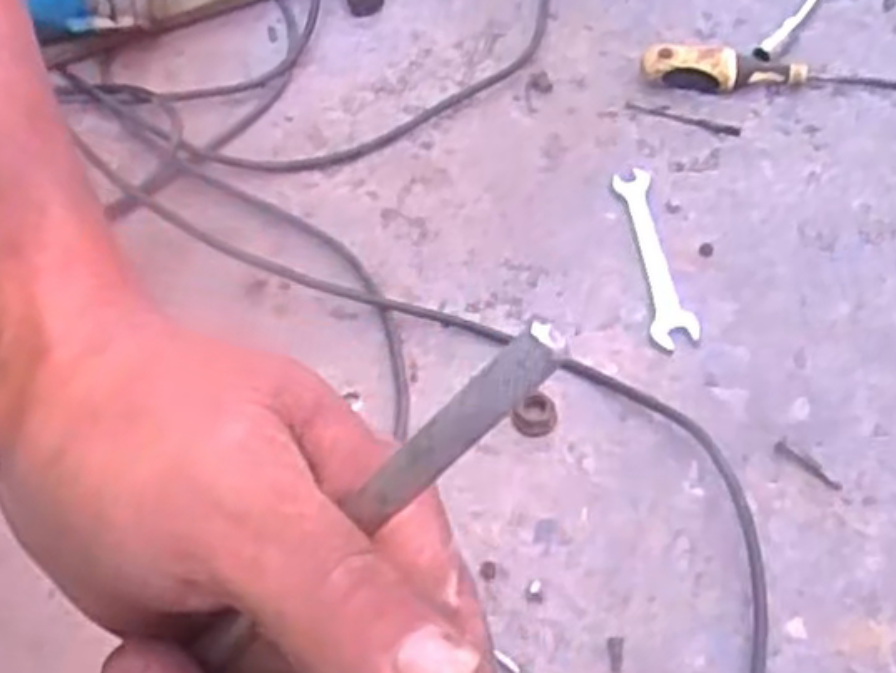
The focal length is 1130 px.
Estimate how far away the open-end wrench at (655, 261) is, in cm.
72.5
